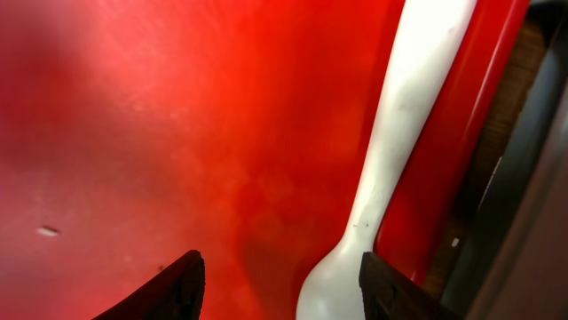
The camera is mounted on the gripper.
Lining my fingers up with the white spoon takes a sideways move of 5 cm right.
For the fingertips to be even with the white spoon, the arm must advance 3 cm.
The up/down offset of the white spoon from the tool axis, in the gripper's own frame, is 7 cm up.
